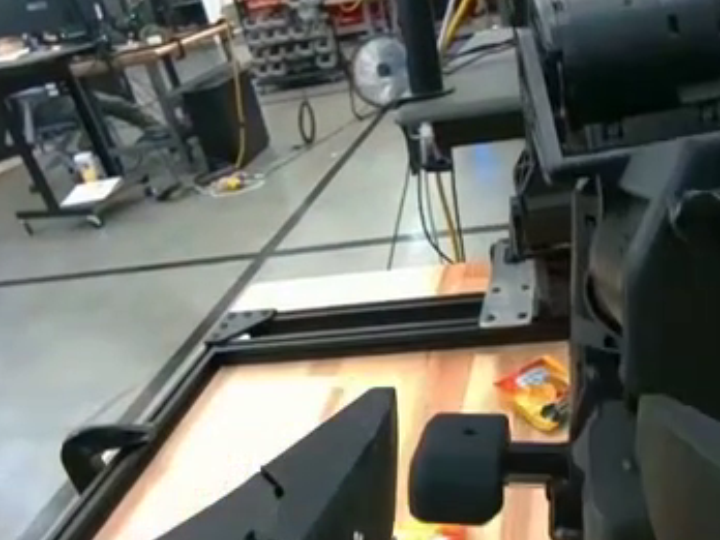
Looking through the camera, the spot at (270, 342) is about 683 millimeters away.
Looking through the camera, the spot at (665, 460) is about 87 millimeters away.
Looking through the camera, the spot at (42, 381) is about 2486 millimeters away.
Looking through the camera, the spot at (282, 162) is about 4123 millimeters away.
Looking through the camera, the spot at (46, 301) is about 3126 millimeters away.
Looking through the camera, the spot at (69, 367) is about 2527 millimeters away.
